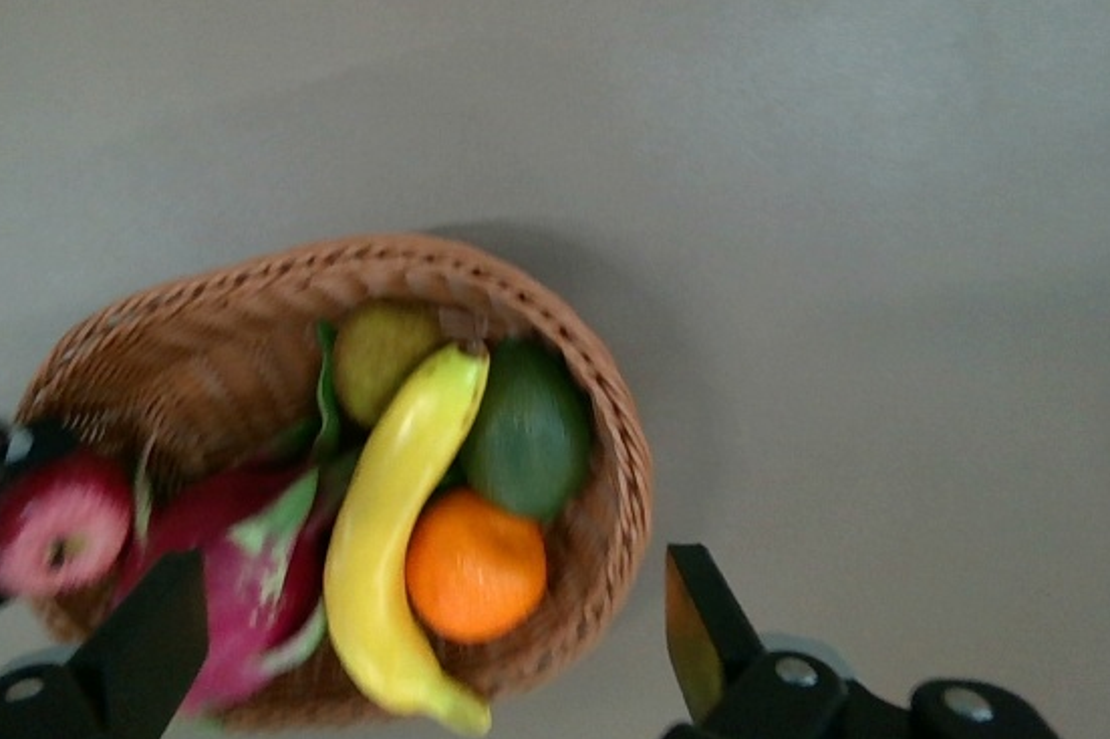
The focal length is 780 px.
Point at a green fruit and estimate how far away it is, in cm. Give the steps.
Pixel: (526, 454)
Edges: (508, 508), (558, 357)
Span in the image = sqrt((558 - 508)^2 + (508 - 357)^2) = 159 px
Real span ≈ 7.4 cm
Depth = focal length * real span / span in the image = 780 * 7.4 / 159 = 36.3 cm
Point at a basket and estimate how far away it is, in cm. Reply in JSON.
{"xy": [194, 365], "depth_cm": 44.3}
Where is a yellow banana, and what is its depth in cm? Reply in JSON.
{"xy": [383, 647], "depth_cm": 36.1}
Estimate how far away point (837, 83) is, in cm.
38.6
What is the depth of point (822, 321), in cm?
40.2
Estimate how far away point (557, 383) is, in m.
0.365
